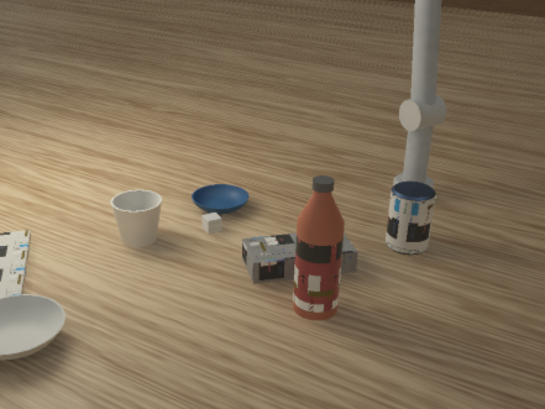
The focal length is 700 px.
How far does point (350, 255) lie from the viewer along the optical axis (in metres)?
1.150

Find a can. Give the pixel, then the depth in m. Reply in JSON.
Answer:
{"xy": [409, 218], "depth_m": 1.191}

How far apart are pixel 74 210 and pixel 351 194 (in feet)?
1.812

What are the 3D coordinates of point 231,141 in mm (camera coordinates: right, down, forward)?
(-99, -152, 1698)

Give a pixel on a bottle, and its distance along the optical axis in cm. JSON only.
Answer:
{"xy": [318, 253], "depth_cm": 99.2}

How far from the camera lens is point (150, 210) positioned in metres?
1.189

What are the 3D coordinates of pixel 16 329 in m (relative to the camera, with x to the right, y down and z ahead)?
(-0.367, 0.179, 0.992)

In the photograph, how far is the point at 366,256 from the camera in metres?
1.217

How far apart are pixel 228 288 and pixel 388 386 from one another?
31.3 centimetres

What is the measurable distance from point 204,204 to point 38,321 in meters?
0.455

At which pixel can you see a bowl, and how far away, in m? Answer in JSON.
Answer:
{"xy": [220, 198], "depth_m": 1.398}

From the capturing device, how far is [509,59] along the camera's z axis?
2.457 meters

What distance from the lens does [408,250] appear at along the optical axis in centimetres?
121.7

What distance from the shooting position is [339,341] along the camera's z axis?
3.272 ft

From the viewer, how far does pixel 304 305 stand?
3.399ft

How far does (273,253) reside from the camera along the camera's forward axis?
1136mm

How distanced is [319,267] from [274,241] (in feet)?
0.609
